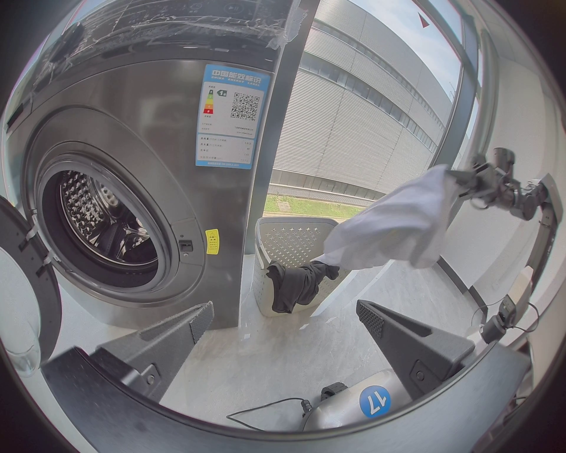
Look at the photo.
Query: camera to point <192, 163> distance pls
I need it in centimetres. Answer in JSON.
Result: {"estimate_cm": 15.7}
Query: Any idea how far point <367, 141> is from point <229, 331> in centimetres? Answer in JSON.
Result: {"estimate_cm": 112.6}
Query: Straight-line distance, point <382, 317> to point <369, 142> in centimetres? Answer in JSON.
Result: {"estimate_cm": 94.0}
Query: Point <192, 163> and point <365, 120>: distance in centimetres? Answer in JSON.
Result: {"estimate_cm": 87.4}
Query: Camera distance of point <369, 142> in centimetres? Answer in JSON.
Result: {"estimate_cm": 72.5}
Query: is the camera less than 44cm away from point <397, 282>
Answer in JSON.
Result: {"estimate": false}
